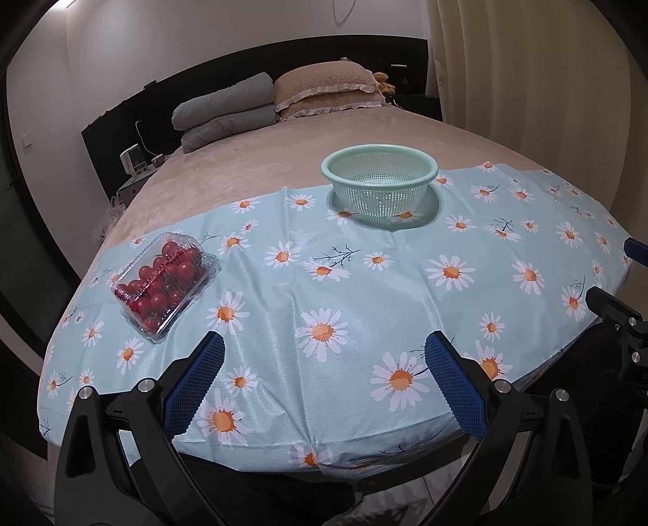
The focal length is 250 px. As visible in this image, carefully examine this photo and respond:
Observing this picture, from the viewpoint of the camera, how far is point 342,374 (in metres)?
0.235

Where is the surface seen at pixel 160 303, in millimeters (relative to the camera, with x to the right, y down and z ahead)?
(-228, 57, 295)

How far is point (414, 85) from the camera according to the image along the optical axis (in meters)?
1.576

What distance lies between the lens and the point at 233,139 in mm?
1145

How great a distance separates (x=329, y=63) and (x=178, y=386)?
178.8 centimetres

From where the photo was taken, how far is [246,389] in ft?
0.765

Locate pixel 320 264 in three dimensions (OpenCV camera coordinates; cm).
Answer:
(-0.4, 0.2, 34.4)

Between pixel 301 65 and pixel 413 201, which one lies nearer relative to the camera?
pixel 413 201

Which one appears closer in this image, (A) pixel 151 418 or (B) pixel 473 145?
(A) pixel 151 418

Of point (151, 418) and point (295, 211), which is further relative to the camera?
point (295, 211)

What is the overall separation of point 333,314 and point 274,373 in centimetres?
9.3

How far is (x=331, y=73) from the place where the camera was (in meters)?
1.203

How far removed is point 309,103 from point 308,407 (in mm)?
1557

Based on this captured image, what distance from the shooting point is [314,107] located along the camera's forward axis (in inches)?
51.91

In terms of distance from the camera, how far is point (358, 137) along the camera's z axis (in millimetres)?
774

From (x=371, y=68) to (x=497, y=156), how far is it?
4.804 feet

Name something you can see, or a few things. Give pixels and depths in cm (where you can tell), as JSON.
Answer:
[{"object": "wide beige bed", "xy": [244, 162], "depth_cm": 76.1}, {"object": "pale blue daisy-print cloth", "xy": [364, 292], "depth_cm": 29.6}, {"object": "mint-green mesh basket", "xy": [380, 198]}]

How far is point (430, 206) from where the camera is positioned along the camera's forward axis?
41.8 cm
